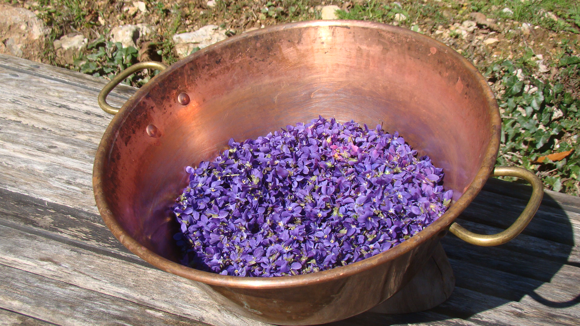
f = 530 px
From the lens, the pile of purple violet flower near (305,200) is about 49 centimetres away.
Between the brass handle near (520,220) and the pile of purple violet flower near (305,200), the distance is 19 centimetres.
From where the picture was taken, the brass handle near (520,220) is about 39 centimetres away.
